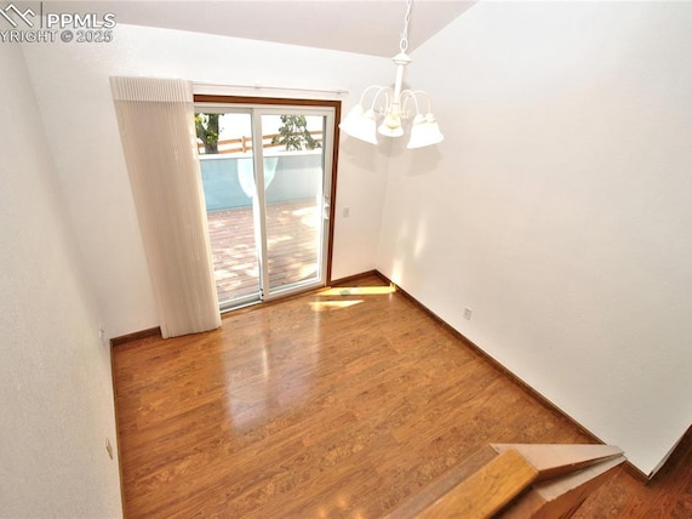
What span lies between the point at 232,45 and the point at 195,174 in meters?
0.98

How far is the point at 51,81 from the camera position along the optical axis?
6.49ft

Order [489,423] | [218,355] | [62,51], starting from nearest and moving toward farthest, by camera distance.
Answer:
[62,51]
[489,423]
[218,355]

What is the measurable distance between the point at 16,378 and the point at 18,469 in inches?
8.8

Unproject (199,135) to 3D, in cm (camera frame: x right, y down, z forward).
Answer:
(-134, -114, 294)

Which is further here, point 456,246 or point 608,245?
point 456,246

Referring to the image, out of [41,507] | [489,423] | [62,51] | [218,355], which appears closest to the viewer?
[41,507]

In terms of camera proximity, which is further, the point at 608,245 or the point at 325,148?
the point at 325,148

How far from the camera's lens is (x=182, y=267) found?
9.15 feet

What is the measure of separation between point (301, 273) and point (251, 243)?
3.61ft

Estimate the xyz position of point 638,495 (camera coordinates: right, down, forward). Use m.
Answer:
(1.84, 1.48, 1.97)

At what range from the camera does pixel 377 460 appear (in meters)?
2.10

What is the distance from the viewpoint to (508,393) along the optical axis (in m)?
2.62

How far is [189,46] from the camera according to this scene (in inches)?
87.9

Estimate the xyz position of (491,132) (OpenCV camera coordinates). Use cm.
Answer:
(117, -102, 254)

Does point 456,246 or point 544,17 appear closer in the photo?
point 544,17

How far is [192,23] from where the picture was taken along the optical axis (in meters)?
2.12

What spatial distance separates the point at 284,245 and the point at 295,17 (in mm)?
2280

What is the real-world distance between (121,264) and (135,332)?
2.24 ft

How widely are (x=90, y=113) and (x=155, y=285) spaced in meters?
1.34

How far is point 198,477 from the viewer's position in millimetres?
1956

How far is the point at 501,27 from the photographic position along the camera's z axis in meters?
2.29

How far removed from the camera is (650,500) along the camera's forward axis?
194cm
